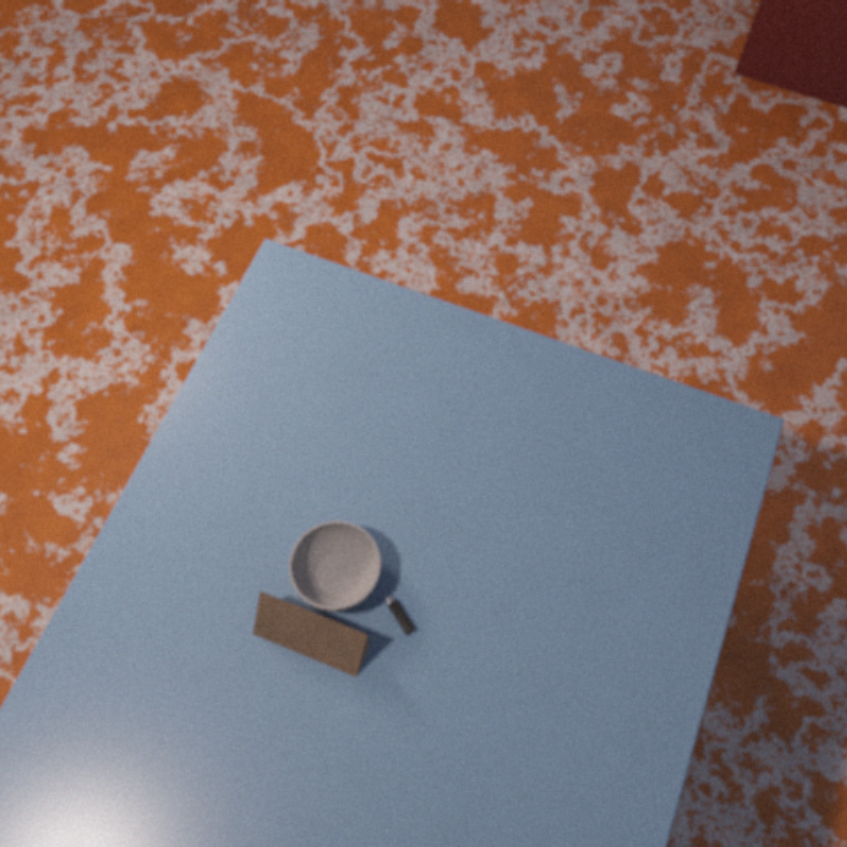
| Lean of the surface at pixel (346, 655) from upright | 35 deg |
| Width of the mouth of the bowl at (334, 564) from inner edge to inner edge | 9.8 centimeters |
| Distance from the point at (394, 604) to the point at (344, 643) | 7.8 centimeters |
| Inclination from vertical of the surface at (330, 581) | 89 deg |
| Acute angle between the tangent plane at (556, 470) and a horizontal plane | 0 deg |
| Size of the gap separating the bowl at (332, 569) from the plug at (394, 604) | 2.4 centimeters |
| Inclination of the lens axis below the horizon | 66 deg |
